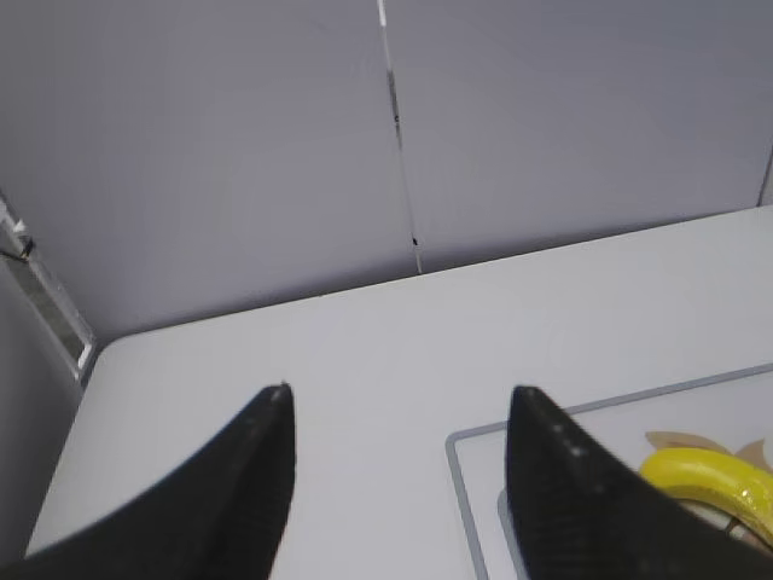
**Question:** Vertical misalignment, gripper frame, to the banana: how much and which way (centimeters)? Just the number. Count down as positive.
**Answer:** +20.5

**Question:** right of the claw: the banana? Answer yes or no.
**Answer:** yes

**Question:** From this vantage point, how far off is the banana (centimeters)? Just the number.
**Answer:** 41.3

